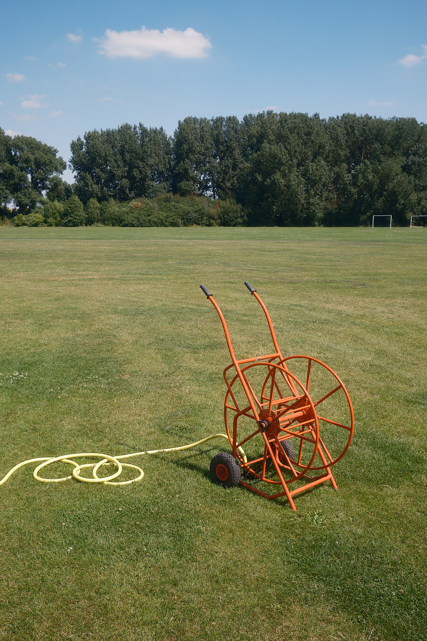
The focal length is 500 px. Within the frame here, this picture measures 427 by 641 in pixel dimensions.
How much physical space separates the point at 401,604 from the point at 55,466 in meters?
3.30

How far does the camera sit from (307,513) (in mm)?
4098

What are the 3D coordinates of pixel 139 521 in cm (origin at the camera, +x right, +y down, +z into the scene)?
(-59, 161, 401)

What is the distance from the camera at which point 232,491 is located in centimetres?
442

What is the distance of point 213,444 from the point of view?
213 inches

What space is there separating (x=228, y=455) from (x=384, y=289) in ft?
39.2

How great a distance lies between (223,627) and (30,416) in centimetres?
394

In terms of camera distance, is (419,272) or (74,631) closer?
(74,631)

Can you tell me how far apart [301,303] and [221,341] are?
4.15m

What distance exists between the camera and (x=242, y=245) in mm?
33844

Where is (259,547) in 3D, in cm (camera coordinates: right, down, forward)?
(34, 167, 368)

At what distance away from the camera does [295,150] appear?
70.1m

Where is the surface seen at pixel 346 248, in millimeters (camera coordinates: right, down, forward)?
(7986, -4294, 30000)

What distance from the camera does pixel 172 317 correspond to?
11.4 meters

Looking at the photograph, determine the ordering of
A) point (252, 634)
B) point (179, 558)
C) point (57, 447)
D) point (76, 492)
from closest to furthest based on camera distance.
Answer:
point (252, 634)
point (179, 558)
point (76, 492)
point (57, 447)

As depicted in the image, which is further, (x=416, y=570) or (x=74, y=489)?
(x=74, y=489)

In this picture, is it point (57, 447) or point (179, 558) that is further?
point (57, 447)

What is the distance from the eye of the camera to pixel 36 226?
68.9 metres

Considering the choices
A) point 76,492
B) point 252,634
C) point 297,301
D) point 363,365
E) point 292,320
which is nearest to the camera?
point 252,634

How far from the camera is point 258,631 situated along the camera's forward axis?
2949mm

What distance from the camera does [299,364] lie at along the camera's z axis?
26.8 feet

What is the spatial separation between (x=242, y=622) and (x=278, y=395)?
4.19 metres

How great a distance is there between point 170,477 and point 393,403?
3226 mm
